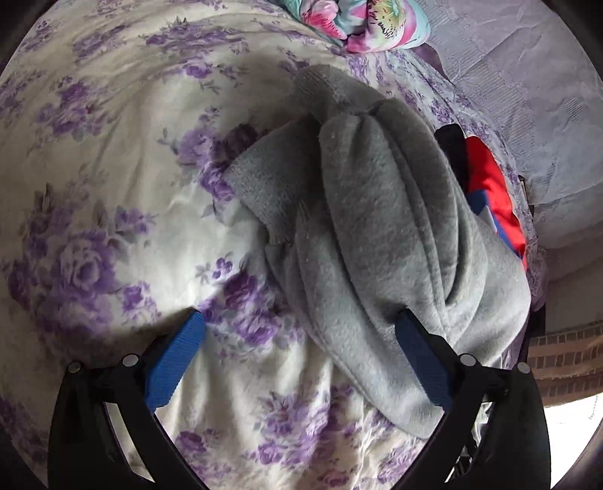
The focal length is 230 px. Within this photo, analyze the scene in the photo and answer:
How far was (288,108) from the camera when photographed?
0.400ft

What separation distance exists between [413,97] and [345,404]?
1.420 ft

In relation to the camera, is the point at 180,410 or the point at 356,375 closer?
the point at 180,410

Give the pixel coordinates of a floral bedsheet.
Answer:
(98,211)

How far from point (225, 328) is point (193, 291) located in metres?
0.02

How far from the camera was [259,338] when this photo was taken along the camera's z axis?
0.353ft

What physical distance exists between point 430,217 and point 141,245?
0.12m

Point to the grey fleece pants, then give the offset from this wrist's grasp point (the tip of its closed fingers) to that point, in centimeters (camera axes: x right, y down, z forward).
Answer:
[381,241], offset (3.2, -3.7, -4.5)

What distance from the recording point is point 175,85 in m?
0.09

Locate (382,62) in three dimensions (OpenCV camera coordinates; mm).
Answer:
(129, -290, 260)

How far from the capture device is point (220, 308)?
9.9 centimetres

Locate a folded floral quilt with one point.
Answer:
[361, 19]

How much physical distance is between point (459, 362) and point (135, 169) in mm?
144

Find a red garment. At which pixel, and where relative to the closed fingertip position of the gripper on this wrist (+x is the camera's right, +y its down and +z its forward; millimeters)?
(490,188), offset (213, -101, 57)

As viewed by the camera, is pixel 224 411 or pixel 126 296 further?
pixel 224 411

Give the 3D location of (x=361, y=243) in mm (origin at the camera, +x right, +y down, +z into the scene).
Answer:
(24, -2, 88)

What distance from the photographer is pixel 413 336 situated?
0.08 m

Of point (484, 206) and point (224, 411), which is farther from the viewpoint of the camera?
point (484, 206)

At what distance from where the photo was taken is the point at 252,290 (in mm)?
110

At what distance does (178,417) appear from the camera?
7.5 centimetres

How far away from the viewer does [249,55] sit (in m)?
0.11
